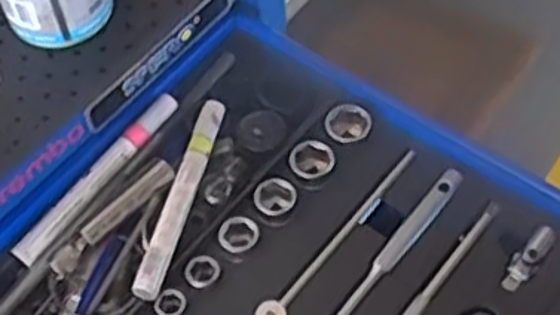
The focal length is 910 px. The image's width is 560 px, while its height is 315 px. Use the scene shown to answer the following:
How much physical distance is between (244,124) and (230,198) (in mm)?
56

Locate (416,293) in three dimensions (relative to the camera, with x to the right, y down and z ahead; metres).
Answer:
(0.081, 0.080, 0.535)

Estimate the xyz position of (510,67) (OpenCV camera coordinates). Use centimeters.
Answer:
(47.5, -18.5, 188.4)

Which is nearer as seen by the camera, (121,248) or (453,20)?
(121,248)

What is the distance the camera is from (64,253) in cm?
53.2

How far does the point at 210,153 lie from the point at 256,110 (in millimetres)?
44

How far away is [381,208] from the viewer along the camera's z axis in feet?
1.869

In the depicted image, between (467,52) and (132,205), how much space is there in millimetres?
1431

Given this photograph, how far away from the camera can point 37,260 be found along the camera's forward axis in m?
0.542

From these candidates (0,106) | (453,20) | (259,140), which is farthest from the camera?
(453,20)

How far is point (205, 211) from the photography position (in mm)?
562

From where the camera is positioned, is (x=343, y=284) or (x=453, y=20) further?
(x=453, y=20)

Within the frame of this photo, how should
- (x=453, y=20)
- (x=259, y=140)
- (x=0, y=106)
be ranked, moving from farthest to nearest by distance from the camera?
(x=453, y=20)
(x=259, y=140)
(x=0, y=106)

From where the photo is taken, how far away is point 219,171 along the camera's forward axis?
57.8cm

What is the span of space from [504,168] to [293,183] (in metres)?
0.130

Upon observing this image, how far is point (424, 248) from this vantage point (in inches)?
21.66

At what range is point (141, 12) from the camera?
56.0 centimetres

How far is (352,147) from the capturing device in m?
0.586

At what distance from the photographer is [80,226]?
54.3 cm

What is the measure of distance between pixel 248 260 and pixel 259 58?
0.155 m

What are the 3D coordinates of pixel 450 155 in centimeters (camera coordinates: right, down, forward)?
(10.9, -0.1, 58.0)

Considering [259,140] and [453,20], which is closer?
[259,140]

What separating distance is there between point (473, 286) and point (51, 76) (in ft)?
0.909
